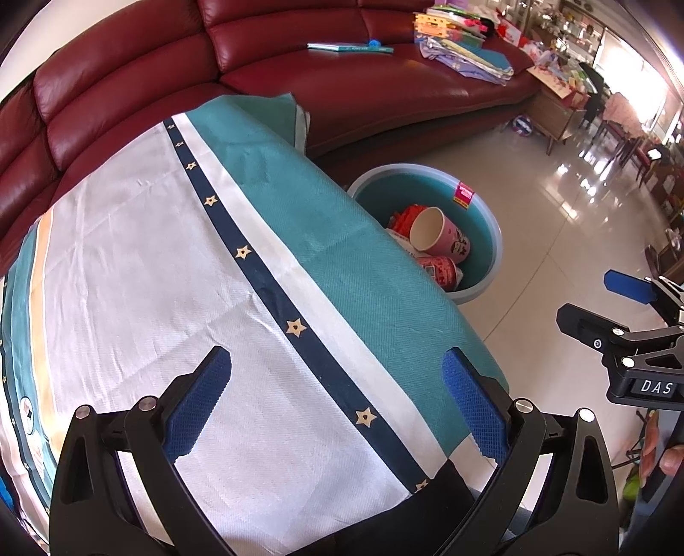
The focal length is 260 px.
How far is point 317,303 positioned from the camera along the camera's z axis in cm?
21.8

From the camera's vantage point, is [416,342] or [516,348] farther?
[516,348]

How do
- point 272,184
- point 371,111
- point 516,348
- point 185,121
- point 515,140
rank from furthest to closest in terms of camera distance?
point 515,140 > point 516,348 > point 371,111 > point 185,121 > point 272,184

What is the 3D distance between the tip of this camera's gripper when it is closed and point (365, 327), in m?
0.08

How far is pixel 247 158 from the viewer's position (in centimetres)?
30.1

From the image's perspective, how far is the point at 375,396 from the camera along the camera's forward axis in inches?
7.30

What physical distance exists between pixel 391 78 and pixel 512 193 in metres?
0.79

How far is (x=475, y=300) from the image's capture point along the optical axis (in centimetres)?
74.4

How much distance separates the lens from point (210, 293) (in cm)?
21.9

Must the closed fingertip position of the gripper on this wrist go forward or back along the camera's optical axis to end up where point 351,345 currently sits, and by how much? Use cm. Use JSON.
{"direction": "forward", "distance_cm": 7.3}

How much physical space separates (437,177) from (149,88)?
94.7 centimetres

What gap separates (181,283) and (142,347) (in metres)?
0.07

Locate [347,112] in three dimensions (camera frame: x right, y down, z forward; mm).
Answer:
(31, -393, 533)

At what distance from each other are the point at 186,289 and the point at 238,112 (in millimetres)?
322

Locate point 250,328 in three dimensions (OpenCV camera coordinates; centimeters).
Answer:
(-6.9, 4.2, 20.7)

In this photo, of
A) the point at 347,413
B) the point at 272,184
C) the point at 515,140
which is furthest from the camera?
the point at 515,140

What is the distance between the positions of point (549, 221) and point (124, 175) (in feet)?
4.95

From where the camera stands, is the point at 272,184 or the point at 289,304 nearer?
the point at 289,304

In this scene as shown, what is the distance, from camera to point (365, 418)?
0.18m

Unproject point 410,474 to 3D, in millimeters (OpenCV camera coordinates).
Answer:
(62, 159, 162)

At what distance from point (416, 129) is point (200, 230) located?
29.66 inches

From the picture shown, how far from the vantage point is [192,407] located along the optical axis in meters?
0.07

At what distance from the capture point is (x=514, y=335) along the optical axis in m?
0.69

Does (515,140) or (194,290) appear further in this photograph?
(515,140)

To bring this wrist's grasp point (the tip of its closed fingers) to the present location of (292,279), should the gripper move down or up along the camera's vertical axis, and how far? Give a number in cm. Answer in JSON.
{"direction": "up", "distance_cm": 3.4}

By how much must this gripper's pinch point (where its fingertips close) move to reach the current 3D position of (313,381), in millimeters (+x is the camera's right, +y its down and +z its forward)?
(-16, 44, 59)

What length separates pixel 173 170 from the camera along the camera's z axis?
30.0cm
